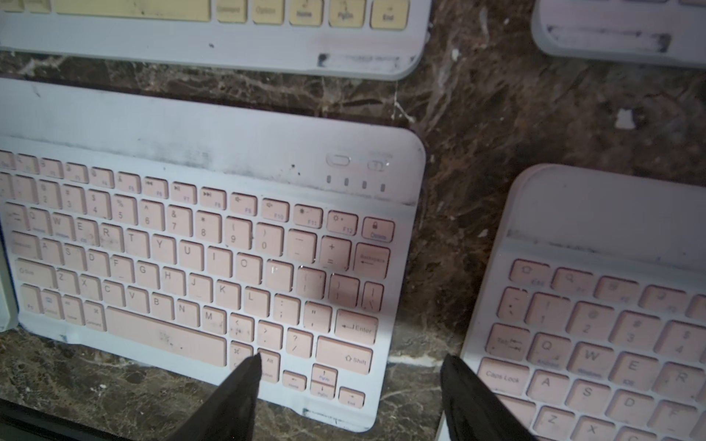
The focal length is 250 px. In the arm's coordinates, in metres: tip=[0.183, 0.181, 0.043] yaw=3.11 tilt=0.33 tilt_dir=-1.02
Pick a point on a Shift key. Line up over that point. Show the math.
Shift key: pixel (344, 355)
Going straight down, the gripper lands at: (362, 320)
Gap right in the picture ≈ -0.009 m
Gap up in the picture ≈ -0.021 m
Picture right, in the arm's axes = (cos(yaw), sin(yaw)) = (cos(3.11), sin(3.11)) = (-1.000, 0.032)
Picture up, in the arm's axes = (-sin(yaw), cos(yaw)) = (-0.032, -1.000)
Move = gap right × picture right + gap up × picture up = -0.009 × (-1.000, 0.032) + (-0.021) × (-0.032, -1.000) = (0.010, 0.021) m
Target = tip + move = (0.183, 0.181) + (0.010, 0.021) = (0.193, 0.202) m
Distance to move = √(0.010² + 0.021²) = 0.023 m
Lined up already (within 0.02 m)? 0.023 ≥ 0.02, so no
